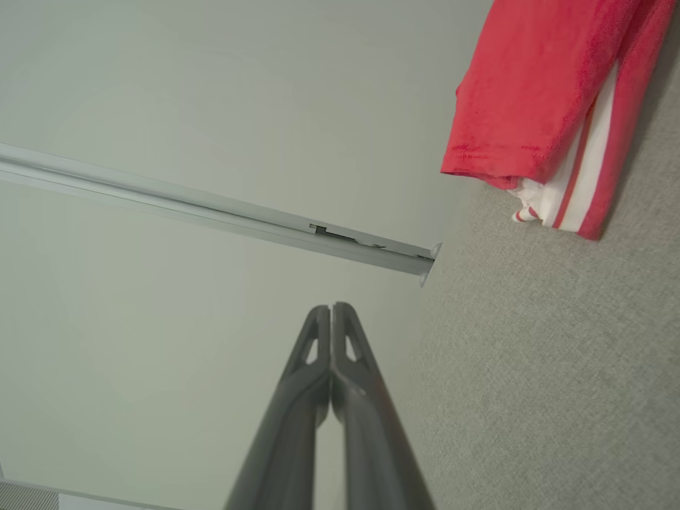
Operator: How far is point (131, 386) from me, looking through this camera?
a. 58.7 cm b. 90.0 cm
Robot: b.
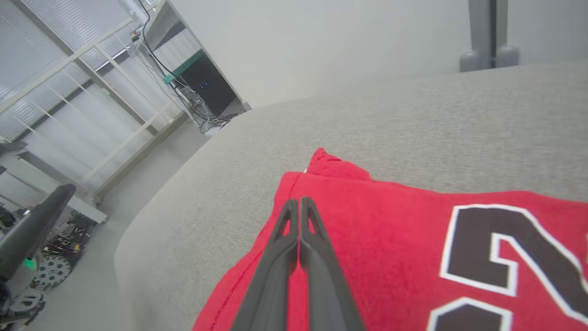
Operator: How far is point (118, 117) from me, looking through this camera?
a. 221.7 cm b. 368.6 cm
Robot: a.
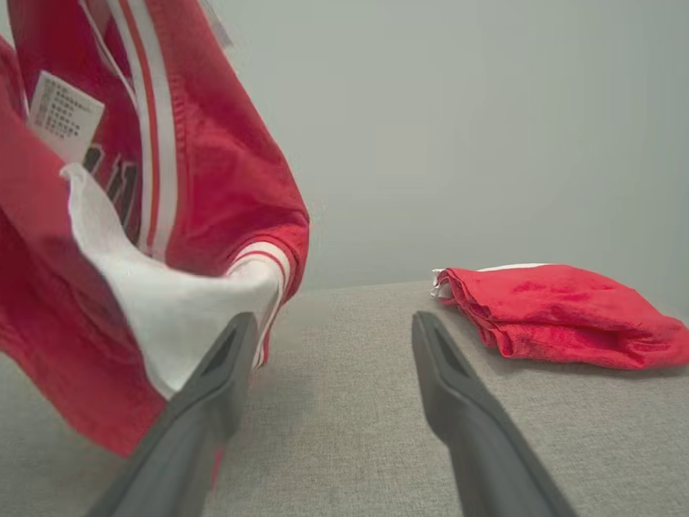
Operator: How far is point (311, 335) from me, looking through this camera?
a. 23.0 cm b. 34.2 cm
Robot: b.
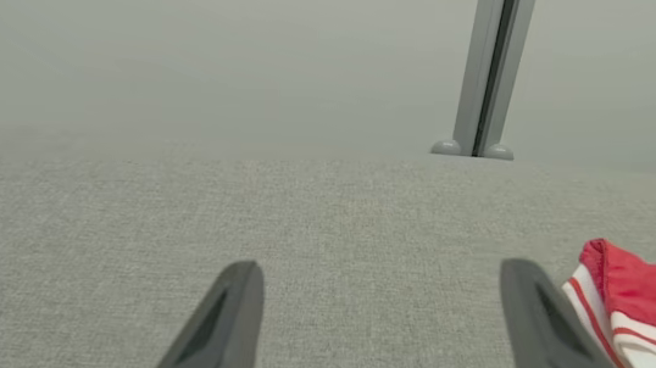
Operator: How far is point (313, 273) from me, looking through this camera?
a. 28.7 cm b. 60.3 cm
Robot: a.
